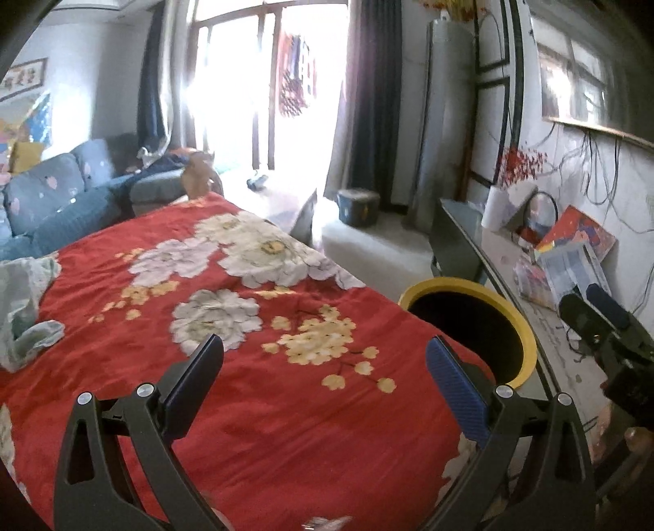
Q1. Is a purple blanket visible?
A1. No

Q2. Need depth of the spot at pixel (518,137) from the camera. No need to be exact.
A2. 94 centimetres

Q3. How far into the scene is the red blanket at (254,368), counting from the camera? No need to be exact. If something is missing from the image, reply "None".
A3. 22 centimetres

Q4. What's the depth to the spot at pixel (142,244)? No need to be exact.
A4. 41 centimetres

